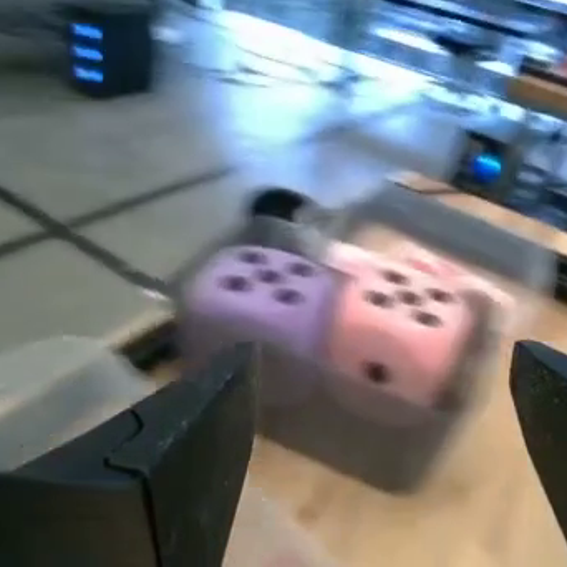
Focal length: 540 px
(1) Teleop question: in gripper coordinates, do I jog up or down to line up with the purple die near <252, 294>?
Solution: Down.
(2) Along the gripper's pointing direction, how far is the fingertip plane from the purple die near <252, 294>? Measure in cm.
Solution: Around 20.8 centimetres.
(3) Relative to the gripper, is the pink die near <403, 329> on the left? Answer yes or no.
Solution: No.
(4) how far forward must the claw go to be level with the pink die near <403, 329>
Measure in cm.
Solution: Around 20.1 centimetres.
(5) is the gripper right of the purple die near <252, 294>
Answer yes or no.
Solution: Yes.
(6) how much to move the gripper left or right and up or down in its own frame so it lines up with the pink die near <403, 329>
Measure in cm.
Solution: 2.5 centimetres right / 8.8 centimetres down.
